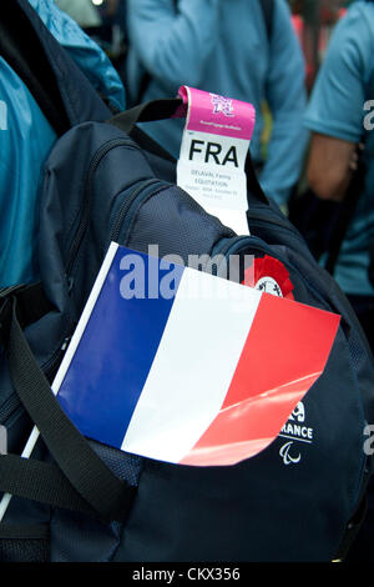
estimated depth of the luggage tag at (216, 155)	66 centimeters
the luggage tag at (216, 155) physical width	5 centimeters
